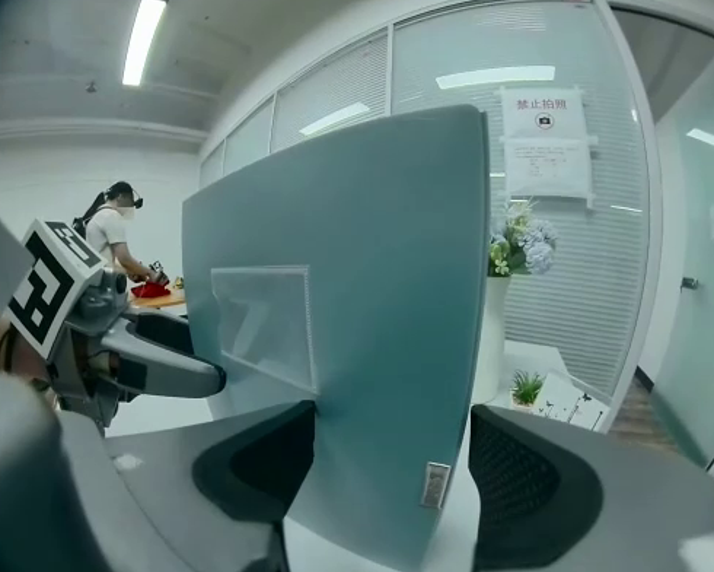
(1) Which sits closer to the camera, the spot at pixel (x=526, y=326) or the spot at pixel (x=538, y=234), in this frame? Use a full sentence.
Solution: Of the spot at pixel (x=526, y=326) and the spot at pixel (x=538, y=234), the one in front from the camera's view is the spot at pixel (x=538, y=234).
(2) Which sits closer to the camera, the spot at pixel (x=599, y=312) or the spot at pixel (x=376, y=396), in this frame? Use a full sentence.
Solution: Of the spot at pixel (x=599, y=312) and the spot at pixel (x=376, y=396), the one in front from the camera's view is the spot at pixel (x=376, y=396).
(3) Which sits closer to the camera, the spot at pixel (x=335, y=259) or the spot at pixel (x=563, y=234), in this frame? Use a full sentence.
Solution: Of the spot at pixel (x=335, y=259) and the spot at pixel (x=563, y=234), the one in front from the camera's view is the spot at pixel (x=335, y=259).
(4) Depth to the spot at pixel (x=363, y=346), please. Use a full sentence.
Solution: Looking through the camera, the spot at pixel (x=363, y=346) is about 7.6 centimeters away.
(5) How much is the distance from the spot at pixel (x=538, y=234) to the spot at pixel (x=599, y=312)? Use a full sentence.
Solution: From the spot at pixel (x=538, y=234) to the spot at pixel (x=599, y=312) it is 67.5 centimeters.
